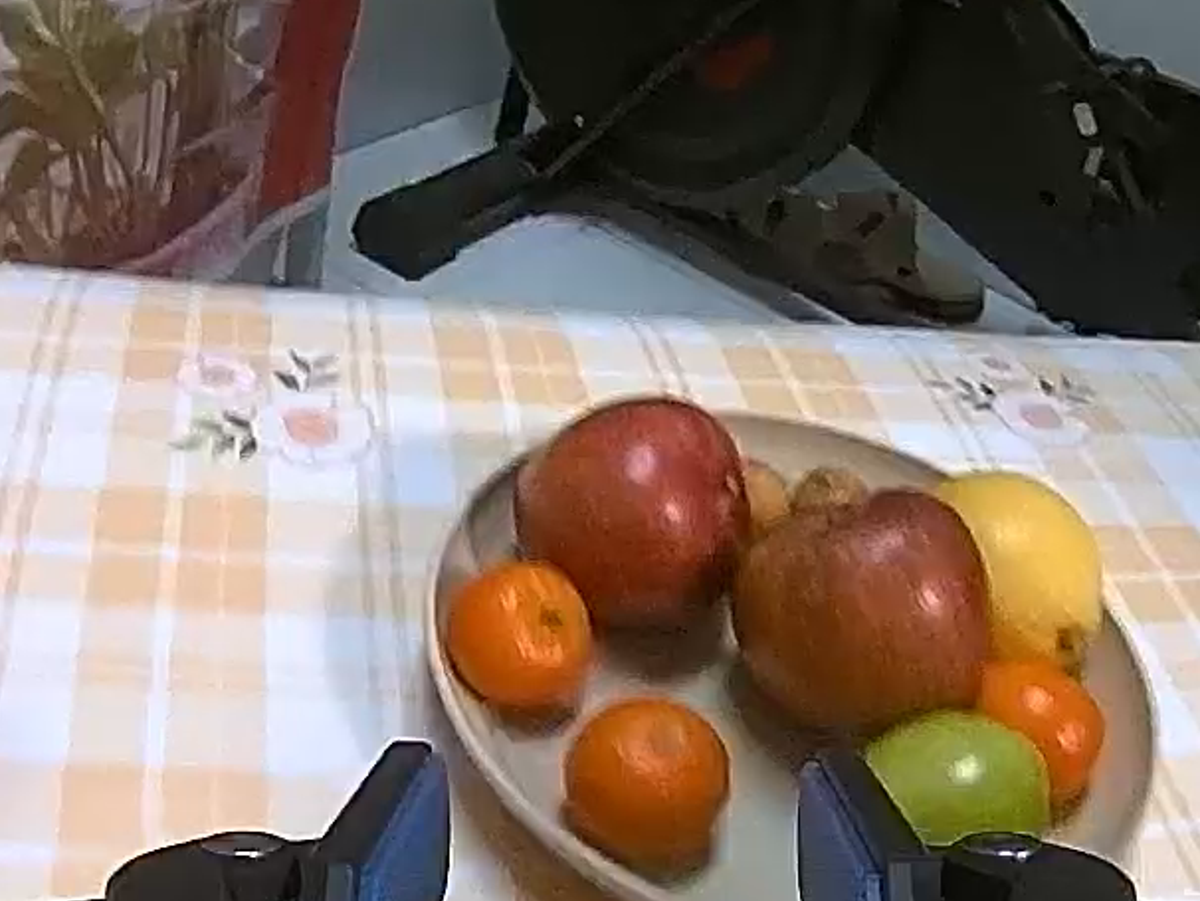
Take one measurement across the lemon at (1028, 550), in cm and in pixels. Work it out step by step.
Real size ≈ 5.7 cm
Edges: (1001, 471), (1071, 669)
Size in the image = √((1071 − 1001)² + (669 − 471)²) = 210 px
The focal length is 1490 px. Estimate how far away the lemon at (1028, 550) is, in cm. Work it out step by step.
Depth = focal length × real size / size in the image = 1490 × 5.7 / 210 = 40.4 cm
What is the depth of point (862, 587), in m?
0.345
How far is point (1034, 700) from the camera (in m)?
0.364
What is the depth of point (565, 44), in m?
1.542
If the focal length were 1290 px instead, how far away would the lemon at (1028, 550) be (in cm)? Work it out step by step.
Depth = focal length × real size / size in the image = 1290 × 5.7 / 210 = 35.0 cm
